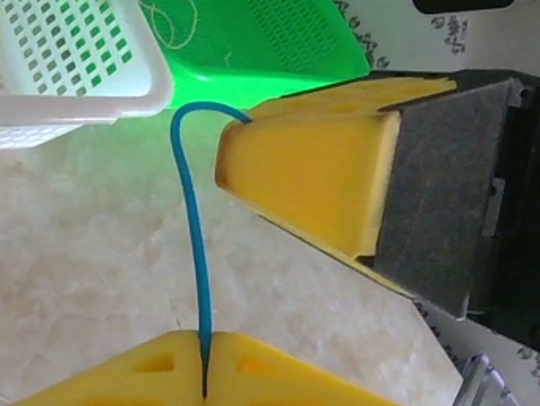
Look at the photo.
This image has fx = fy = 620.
the point at <375, 351> observed depth: 60.3 cm
lens-to-point at <90, 337> distance: 37.9 cm
distance the point at <477, 142> to the point at <258, 272>: 39.4 cm
viewer distance to the point at <19, 184>: 39.2 cm
true distance the point at <375, 351> to the point at <90, 337>: 30.8 cm
sensor-to-point at <193, 144> distance: 55.3 cm
the point at <477, 142> depth estimate: 15.0 cm
